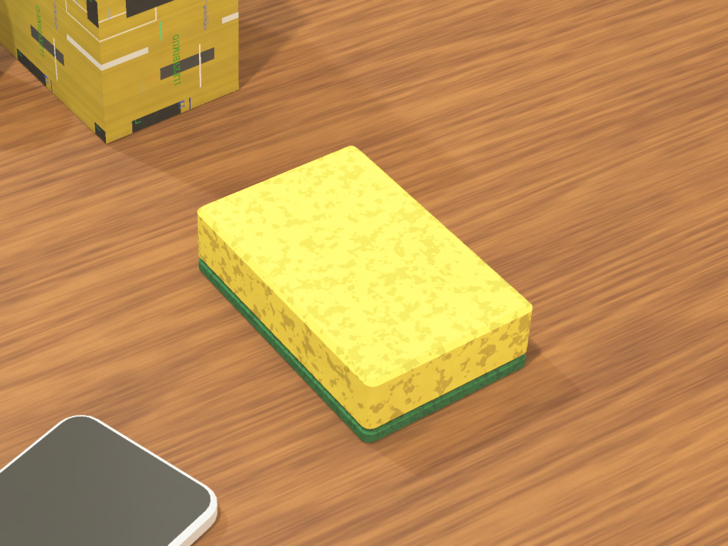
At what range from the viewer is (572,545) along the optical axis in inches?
25.24

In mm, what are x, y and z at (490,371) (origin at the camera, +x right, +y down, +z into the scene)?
(46, 36, 693)

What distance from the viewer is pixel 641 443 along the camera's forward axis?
2.223 feet

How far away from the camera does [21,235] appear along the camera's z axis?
74.7 centimetres

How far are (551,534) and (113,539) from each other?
14.7 centimetres

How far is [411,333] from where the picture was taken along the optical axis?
670mm

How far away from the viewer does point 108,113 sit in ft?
2.566

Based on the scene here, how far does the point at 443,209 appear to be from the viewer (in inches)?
30.30

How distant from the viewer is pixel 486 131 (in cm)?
80.9

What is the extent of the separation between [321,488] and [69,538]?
8.9cm

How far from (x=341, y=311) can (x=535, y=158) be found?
0.511ft

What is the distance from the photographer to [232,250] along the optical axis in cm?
70.3

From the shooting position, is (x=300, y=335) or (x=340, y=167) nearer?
(x=300, y=335)

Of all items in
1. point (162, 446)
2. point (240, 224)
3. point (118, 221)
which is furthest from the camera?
point (118, 221)

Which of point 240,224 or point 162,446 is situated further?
point 240,224

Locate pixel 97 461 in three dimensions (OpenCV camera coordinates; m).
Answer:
(-0.091, 0.064, 0.650)

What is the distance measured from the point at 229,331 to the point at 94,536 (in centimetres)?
11.4

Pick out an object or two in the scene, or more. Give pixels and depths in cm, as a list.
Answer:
- sponge [362, 291]: 68.5 cm
